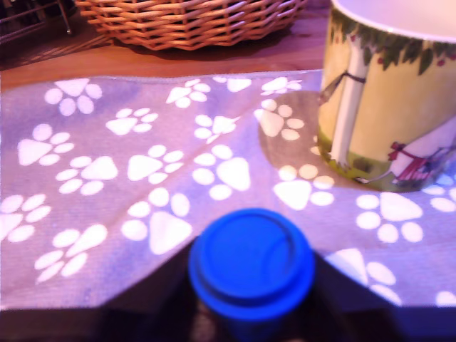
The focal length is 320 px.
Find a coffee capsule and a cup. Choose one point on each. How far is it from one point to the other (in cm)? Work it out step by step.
Coffee capsule: at (251, 266), depth ≈ 9.0 cm
Cup: at (392, 92), depth ≈ 12.5 cm
Offset in the image plane ≈ 8.1 cm
Depth offset = 12.5 − 9.0 = 3.5 cm
Straight-line distance = √(offset in the image plane² + depth offset²) = √(8.1² + 3.5²) = 8.8 cm
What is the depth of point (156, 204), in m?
0.15
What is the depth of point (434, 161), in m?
0.15
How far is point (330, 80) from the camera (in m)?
0.15
